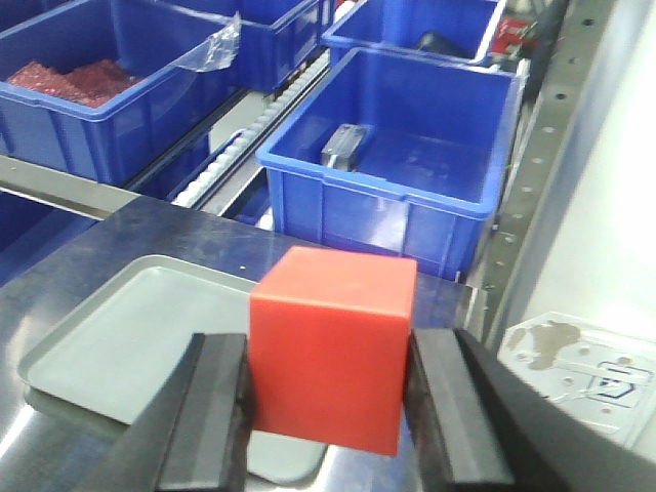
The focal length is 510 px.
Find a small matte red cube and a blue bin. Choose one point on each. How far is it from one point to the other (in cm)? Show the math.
Small matte red cube: pixel (331, 312), depth ≈ 10.5 cm
Blue bin: pixel (420, 195), depth ≈ 67.7 cm
Offset across the image ≈ 13.8 cm
Depth offset = 67.7 − 10.5 = 57.2 cm
Total distance = √(offset across the image² + depth offset²) = √(13.8² + 57.2²) = 58.8 cm
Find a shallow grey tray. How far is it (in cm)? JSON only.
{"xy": [110, 354], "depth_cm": 58.7}
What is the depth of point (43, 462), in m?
0.481
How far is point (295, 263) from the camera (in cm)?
13.0
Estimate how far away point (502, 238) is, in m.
0.824
